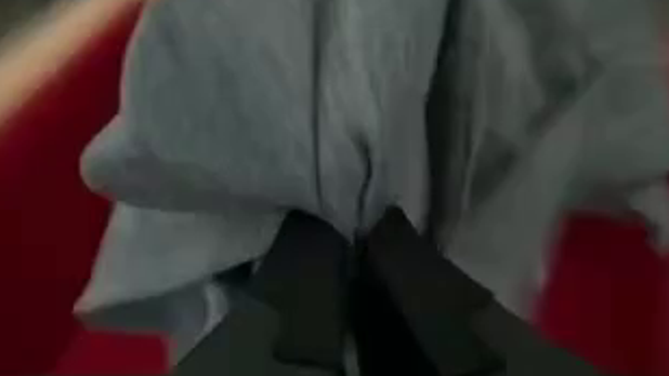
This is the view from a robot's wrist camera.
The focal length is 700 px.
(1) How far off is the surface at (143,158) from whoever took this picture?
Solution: roughly 4.4 inches
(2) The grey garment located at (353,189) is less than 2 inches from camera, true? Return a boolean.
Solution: false
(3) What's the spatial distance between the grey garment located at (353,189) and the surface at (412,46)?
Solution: roughly 1.0 inches
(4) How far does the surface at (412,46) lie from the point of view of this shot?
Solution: roughly 4.3 inches
